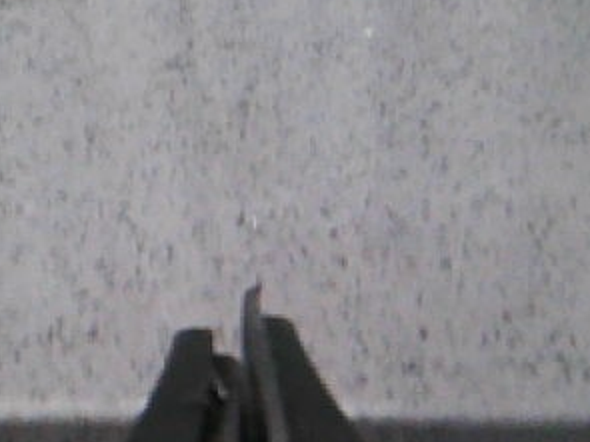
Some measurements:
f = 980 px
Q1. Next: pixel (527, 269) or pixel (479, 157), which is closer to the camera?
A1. Pixel (527, 269)

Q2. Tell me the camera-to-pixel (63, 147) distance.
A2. 27.6 cm

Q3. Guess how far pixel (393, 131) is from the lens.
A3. 27.7 cm

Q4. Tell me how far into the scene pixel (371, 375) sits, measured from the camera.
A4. 20.4 cm

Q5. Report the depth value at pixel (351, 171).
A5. 26.2 cm

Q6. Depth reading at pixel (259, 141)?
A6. 27.6 cm

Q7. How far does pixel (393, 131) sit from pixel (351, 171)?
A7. 2.3 cm

